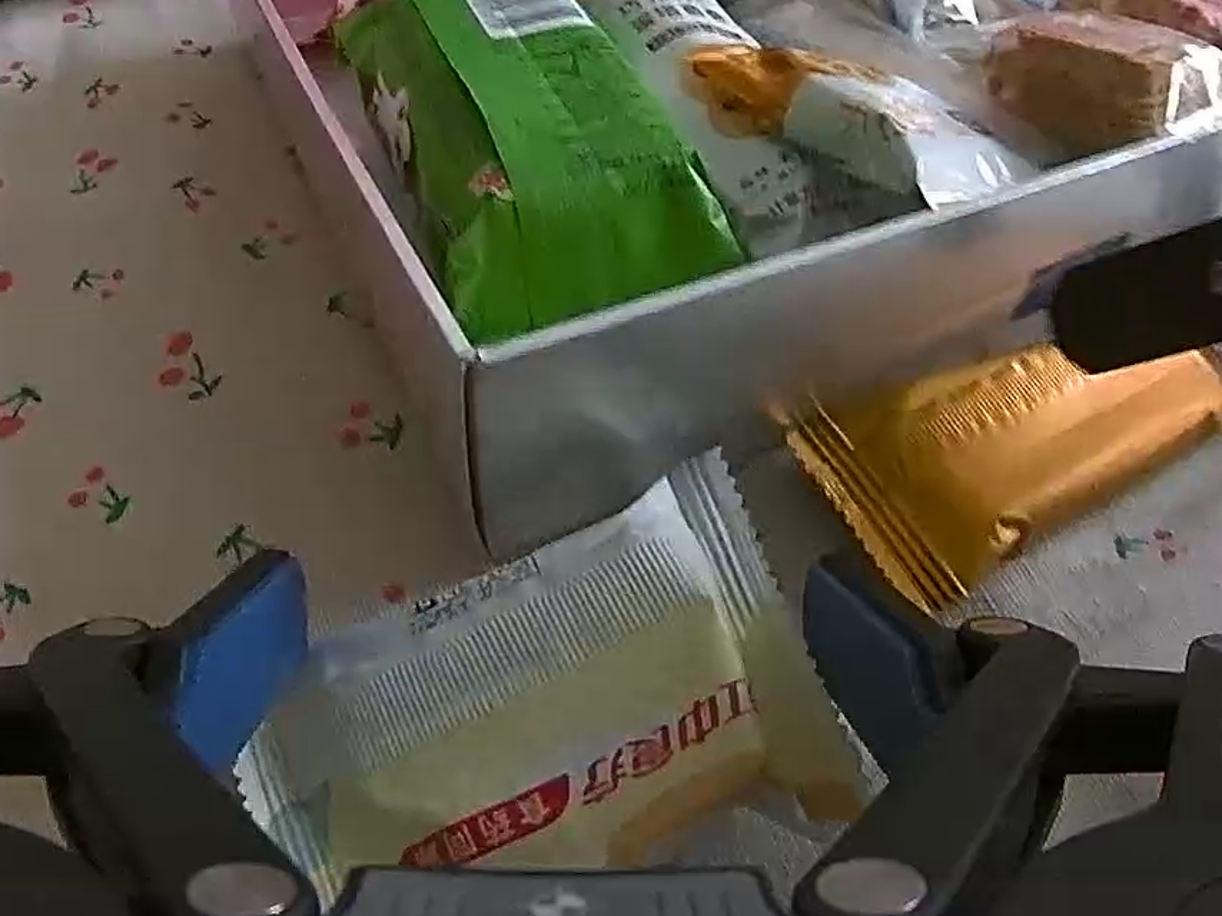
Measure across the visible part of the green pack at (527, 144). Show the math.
Real size ≈ 4.6 cm
Opposite edges: (414, 193), (648, 92)
Size in the image = sqrt((648 - 414)^2 + (193 - 92)^2) = 255 px
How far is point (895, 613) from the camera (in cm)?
11.1
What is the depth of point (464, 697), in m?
0.138
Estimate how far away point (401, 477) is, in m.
0.187
